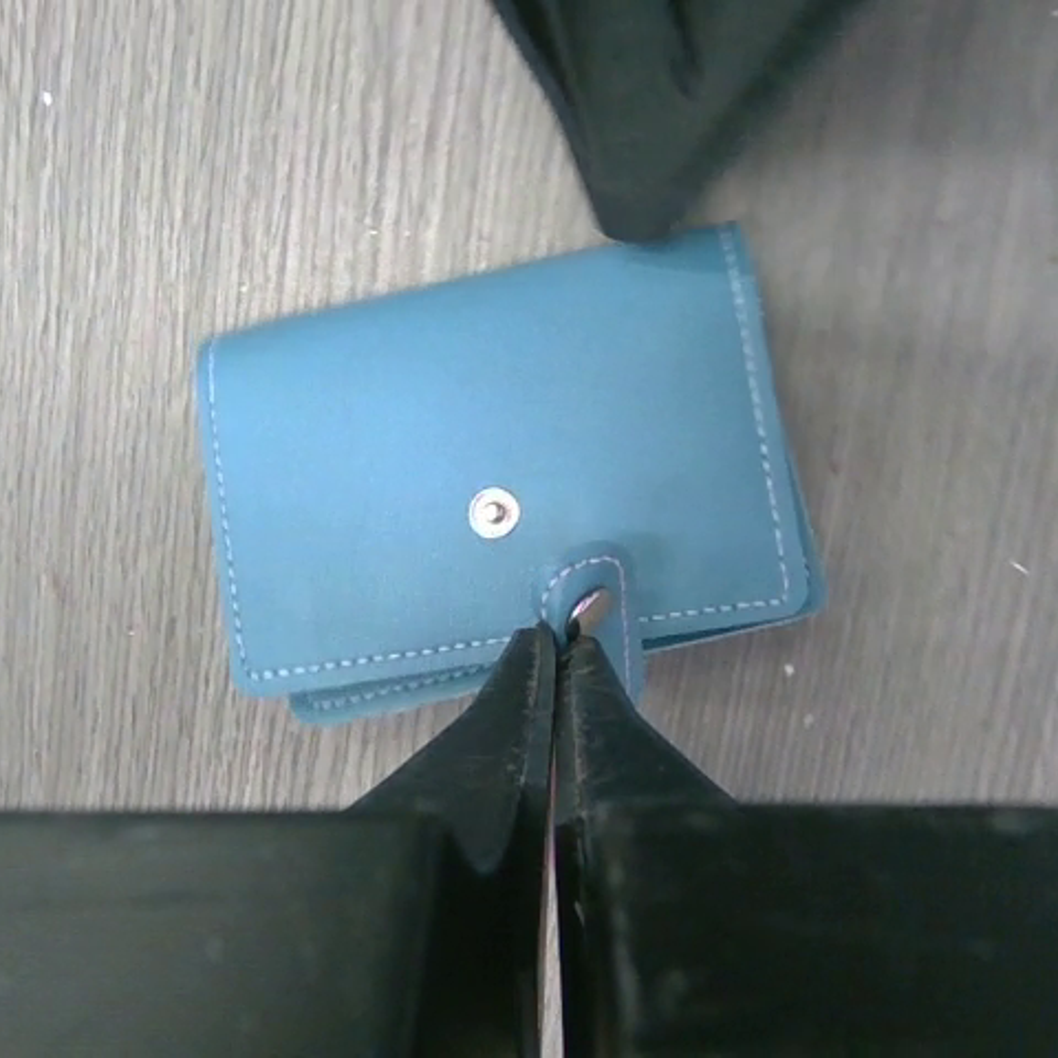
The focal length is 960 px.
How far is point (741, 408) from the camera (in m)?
0.17
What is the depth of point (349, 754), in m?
0.21
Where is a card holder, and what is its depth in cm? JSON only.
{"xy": [488, 430], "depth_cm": 16.8}
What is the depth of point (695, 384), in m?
0.17
